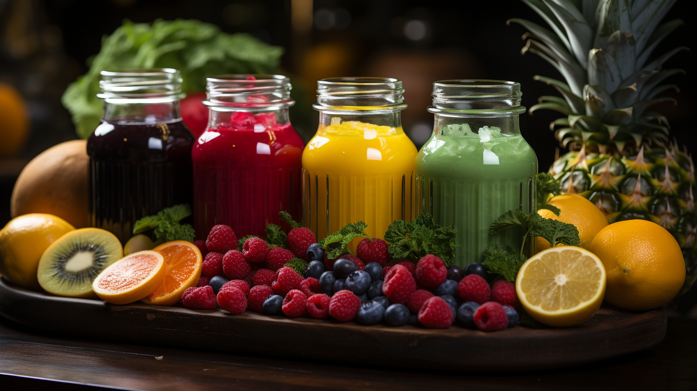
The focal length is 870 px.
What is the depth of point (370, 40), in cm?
120.2
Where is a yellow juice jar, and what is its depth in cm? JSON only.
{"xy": [358, 157], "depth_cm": 63.4}
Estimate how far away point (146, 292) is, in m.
0.604
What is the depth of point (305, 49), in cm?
124.7
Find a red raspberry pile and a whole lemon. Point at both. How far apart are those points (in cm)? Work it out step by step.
Red raspberry pile: at (345, 303), depth ≈ 56.4 cm
Whole lemon: at (639, 264), depth ≈ 59.1 cm
Offset in the image plane ≈ 20.1 cm
Depth offset = 59.1 − 56.4 = 2.7 cm
Distance = √(offset in the image plane² + depth offset²) = √(20.1² + 2.7²) = 20.3 cm
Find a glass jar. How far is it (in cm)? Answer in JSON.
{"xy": [476, 163], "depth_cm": 60.4}
